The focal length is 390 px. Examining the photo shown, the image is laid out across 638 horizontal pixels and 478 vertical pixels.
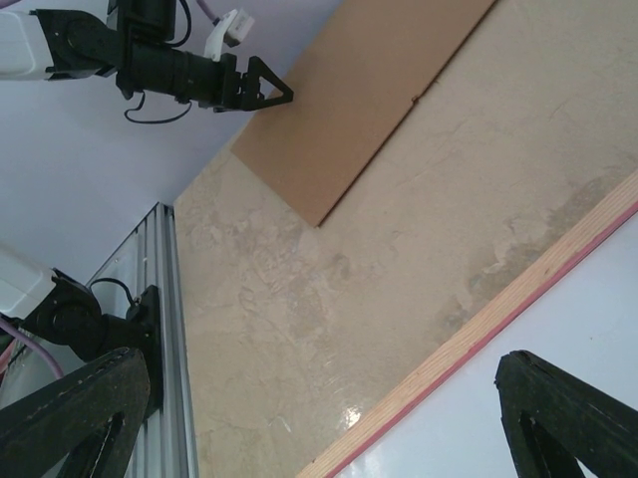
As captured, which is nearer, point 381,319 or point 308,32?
point 381,319

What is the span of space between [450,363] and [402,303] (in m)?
0.064

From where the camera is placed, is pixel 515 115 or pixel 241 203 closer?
pixel 515 115

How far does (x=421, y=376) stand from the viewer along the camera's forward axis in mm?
253

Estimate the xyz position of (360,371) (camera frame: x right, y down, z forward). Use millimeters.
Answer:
(31, 102, 295)

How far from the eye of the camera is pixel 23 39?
375 millimetres

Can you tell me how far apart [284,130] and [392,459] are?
1.381ft

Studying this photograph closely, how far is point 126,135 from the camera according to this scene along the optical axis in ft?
2.142

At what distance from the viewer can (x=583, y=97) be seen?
277mm

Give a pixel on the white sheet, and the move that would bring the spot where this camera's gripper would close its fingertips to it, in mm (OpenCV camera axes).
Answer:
(588, 329), offset (148, 18, 118)

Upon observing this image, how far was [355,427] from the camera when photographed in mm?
263

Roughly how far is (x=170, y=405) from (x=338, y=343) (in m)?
0.231

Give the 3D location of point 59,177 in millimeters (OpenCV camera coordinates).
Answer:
(-445, -102, 661)

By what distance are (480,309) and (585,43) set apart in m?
0.224

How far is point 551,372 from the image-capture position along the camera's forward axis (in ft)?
0.255

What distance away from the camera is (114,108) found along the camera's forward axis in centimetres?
62.0

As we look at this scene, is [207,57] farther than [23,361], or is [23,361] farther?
[23,361]

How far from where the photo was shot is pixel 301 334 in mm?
352
